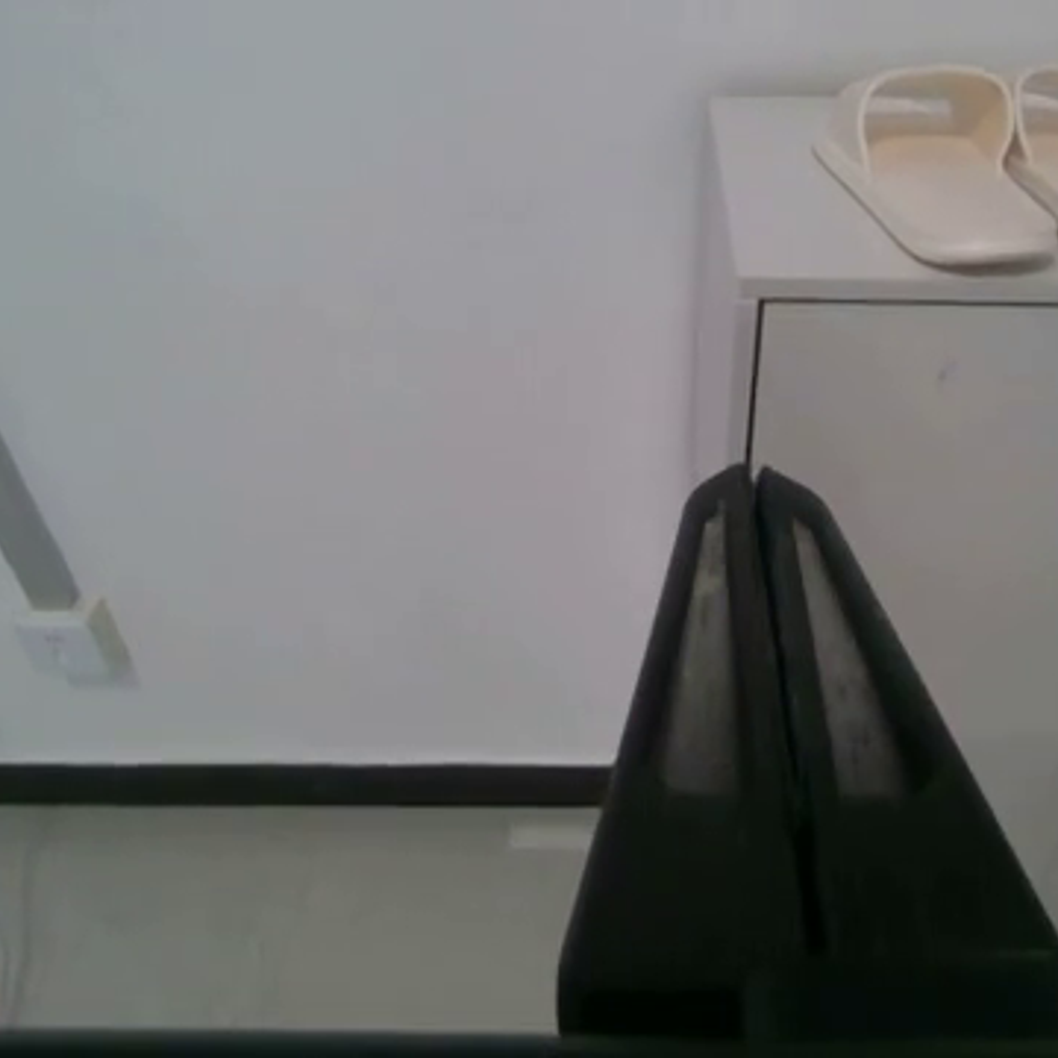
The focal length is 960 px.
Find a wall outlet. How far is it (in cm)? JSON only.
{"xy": [69, 636], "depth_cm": 71.7}
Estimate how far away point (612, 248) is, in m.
0.571
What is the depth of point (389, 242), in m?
0.566
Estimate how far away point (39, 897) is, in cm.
81.0
